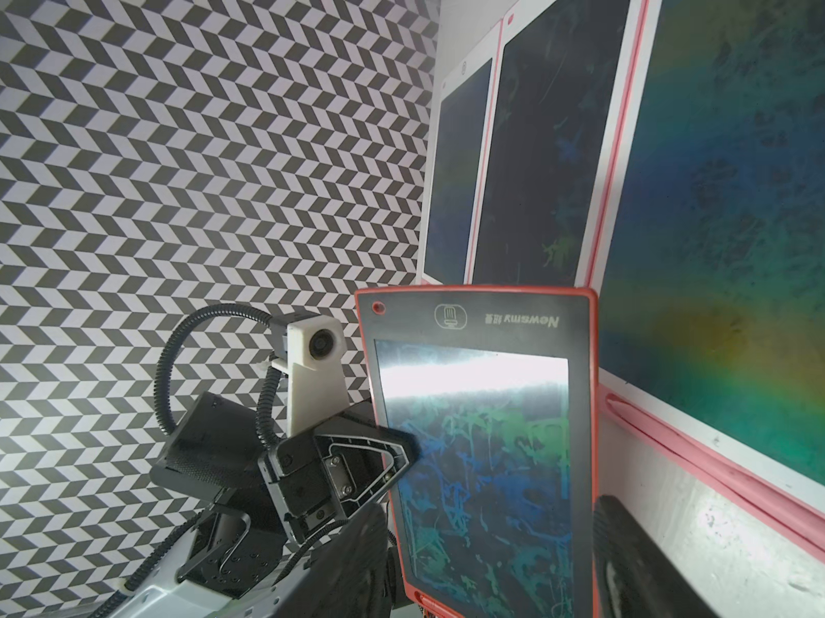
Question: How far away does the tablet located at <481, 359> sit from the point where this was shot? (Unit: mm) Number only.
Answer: 180

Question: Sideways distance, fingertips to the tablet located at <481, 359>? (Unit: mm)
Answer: right by 14

